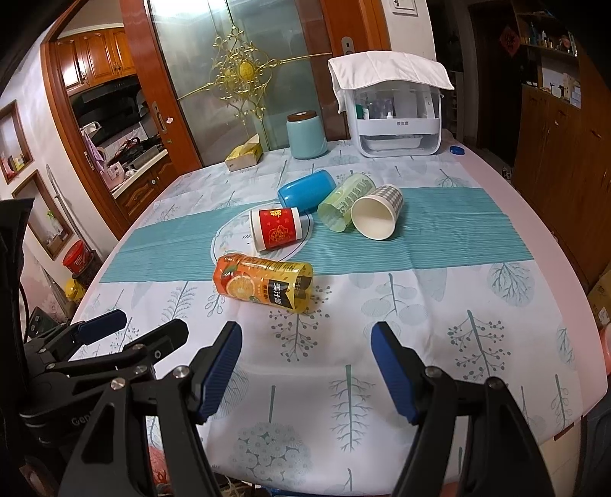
Looking through the camera, the white checked paper cup at (377, 216) is about thirty-four centimetres away.
Going straight from the leaf-print cloth at (438, 306) to the orange juice-print cup at (264, 285) covers twenty-two centimetres.
Between the blue plastic cup at (307, 189) and the tissue box at (244, 154), the one that lies farther from the camera is the tissue box.
The camera depth at the orange juice-print cup at (264, 285) is twenty-seven centimetres.
Between the leaf-print cloth at (438, 306) and the red paper cup at (278, 228), the lens is nearest to the leaf-print cloth.
The Euclidean distance from the blue bottle cap at (457, 150) to the blue plastic cup at (307, 189) measures fifty-one centimetres.
Measured from the camera, the blue bottle cap at (457, 150) is fifty-three centimetres away.
